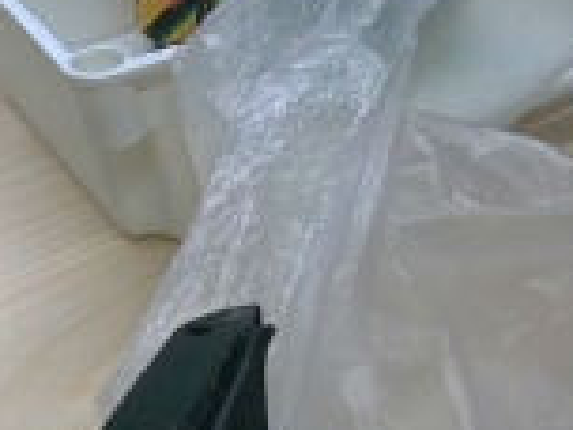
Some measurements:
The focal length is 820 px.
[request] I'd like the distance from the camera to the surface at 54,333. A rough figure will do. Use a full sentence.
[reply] The camera is separated from the surface at 54,333 by 28cm.
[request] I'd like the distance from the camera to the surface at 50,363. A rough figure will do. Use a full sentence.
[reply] The camera is separated from the surface at 50,363 by 27cm.
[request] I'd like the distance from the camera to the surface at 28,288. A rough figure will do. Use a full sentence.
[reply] The camera is separated from the surface at 28,288 by 30cm.
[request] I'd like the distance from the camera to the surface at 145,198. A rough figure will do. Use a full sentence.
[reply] The camera is separated from the surface at 145,198 by 29cm.
